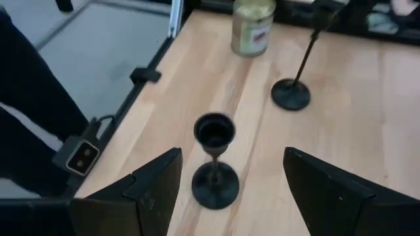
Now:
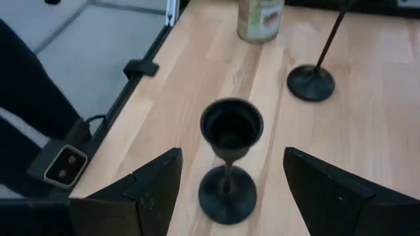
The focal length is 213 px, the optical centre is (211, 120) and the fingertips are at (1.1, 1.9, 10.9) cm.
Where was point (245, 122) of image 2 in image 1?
[225, 129]
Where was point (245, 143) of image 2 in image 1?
[224, 144]
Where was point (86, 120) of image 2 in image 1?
[99, 119]
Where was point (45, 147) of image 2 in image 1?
[66, 141]
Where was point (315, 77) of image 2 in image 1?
[294, 90]
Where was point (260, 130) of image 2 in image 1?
[233, 136]
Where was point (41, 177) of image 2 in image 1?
[63, 165]
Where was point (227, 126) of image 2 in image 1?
[212, 132]
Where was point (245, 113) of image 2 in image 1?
[224, 123]
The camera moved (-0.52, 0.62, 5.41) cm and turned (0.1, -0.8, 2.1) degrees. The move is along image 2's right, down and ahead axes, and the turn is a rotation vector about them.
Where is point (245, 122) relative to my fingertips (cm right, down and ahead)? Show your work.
In image 1: (225, 129)
Lens distortion: small
With the camera's turn undone = (225, 129) rotated by (-0.1, 0.8, -2.1) degrees = (228, 129)
Disparity in x = 228 - 245 = -17 px
Pixels from centre = 228 - 211 = 17 px
Depth = (focal length × move right - pixels from centre × move ahead) / disparity = (213 × (-0.52) - 17 × 5.41) / (-17) = (-110.76 - 91.97) / (-17) = -202.73 / (-17) = 11.9 cm
Right of the camera = (x - centre x) × depth / focal length = (245 - 211) × 11.9 / 213 = 1.9 cm
Down from the camera = (y - centre y) × depth / focal length = (122 - 120) × 11.9 / 213 = 0.1 cm
From the fingertips = (right, down, depth) - fingertips = (1.9, 0.1, 11.9) - (1.1, 1.9, 10.9) = (0.8, -1.8, 1.0) cm
Is that point where the fingertips would close? no
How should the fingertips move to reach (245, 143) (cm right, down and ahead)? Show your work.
In image 1: (224, 144)
Lens distortion: small
With the camera's turn undone = (224, 144) rotated by (-0.1, 0.8, -2.1) degrees = (228, 144)
Disparity in x = 228 - 245 = -17 px
Pixels from centre = 228 - 211 = 17 px
Depth = (focal length × move right - pixels from centre × move ahead) / disparity = (213 × (-0.52) - 17 × 5.41) / (-17) = (-110.76 - 91.97) / (-17) = -202.73 / (-17) = 11.9 cm
Right of the camera = (x - centre x) × depth / focal length = (245 - 211) × 11.9 / 213 = 1.9 cm
Down from the camera = (y - centre y) × depth / focal length = (143 - 120) × 11.9 / 213 = 1.3 cm
From the fingertips = (right, down, depth) - fingertips = (1.9, 1.3, 11.9) - (1.1, 1.9, 10.9) = (0.8, -0.6, 1.0) cm
Is that point where the fingertips would close? maybe
